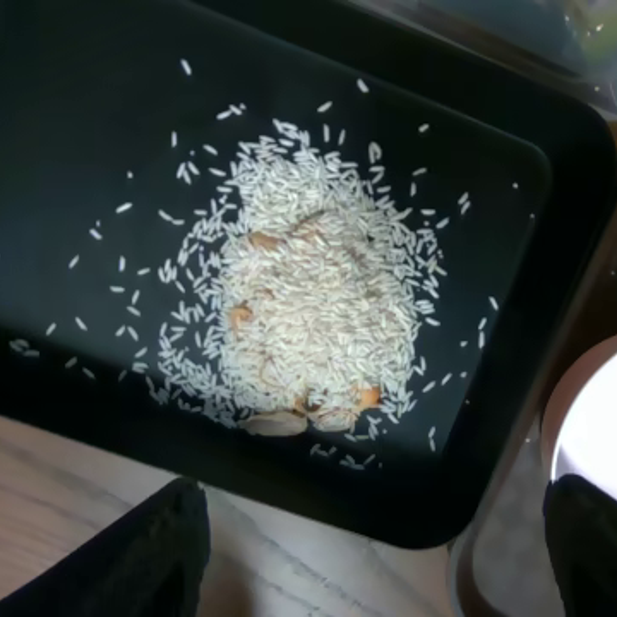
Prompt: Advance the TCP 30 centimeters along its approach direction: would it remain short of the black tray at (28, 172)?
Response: No

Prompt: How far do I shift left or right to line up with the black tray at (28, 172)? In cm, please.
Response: Left 14.6 centimeters

